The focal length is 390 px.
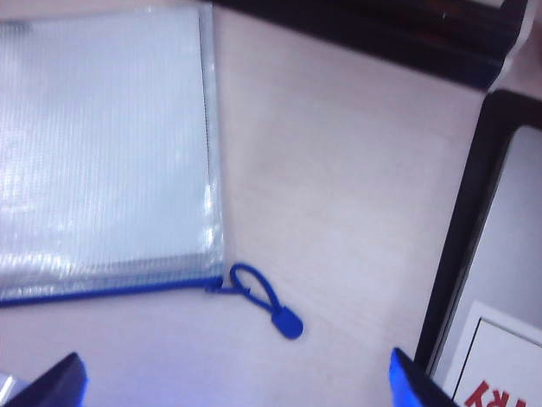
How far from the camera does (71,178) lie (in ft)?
0.959

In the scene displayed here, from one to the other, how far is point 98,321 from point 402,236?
0.702 feet

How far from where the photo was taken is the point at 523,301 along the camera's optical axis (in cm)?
23.8

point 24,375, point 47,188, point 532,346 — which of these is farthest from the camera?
point 47,188

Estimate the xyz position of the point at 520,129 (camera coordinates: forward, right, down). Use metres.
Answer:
(0.270, 0.172, -0.051)

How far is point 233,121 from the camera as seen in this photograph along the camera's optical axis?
12.01 inches

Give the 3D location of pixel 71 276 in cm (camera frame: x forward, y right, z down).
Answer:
(27.1, -13.6, 4.9)

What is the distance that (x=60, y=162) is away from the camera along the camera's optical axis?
29.6cm

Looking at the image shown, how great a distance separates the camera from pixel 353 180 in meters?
0.289

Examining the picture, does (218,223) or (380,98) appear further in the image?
(380,98)

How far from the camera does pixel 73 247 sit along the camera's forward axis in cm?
27.7

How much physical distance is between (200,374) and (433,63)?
0.923ft

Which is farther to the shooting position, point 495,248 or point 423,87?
point 423,87

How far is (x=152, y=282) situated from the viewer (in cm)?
26.7

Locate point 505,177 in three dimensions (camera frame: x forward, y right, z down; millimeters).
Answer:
(261, 156, -17)

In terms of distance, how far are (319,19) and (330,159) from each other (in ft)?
0.377

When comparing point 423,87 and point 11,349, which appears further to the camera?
point 423,87

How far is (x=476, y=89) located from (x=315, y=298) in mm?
207

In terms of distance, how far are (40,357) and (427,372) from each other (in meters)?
0.259

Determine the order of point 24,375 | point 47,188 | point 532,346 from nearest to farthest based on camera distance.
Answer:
point 532,346 → point 24,375 → point 47,188

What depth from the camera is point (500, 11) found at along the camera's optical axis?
10.75 inches

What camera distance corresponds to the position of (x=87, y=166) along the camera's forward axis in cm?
29.5

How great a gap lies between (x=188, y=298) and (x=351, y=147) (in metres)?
0.161
